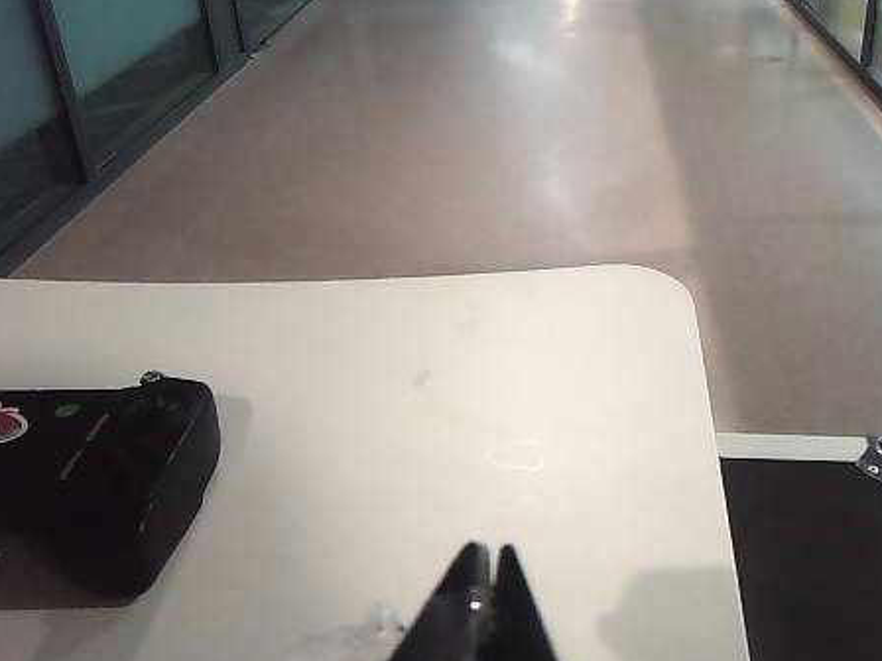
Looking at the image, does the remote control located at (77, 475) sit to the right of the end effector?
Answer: No
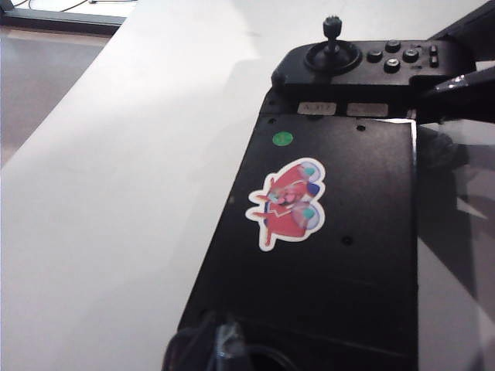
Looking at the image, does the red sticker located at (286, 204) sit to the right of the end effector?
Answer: Yes
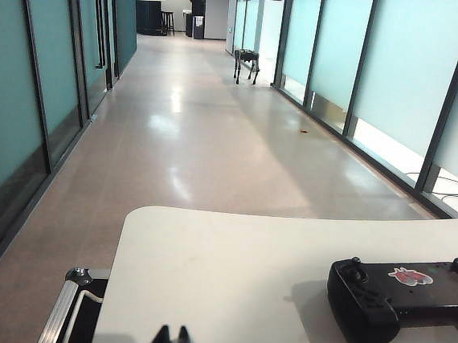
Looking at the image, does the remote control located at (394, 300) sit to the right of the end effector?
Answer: Yes
